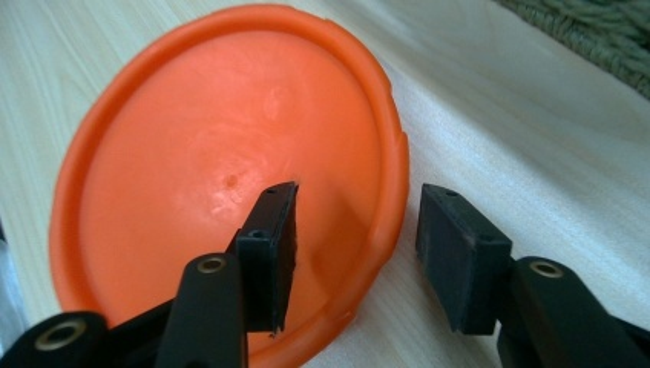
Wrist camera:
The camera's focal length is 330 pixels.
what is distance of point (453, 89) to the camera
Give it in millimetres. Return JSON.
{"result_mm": 128}

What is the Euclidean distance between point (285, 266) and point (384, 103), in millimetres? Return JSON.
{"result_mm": 63}

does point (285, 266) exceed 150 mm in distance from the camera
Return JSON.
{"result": false}

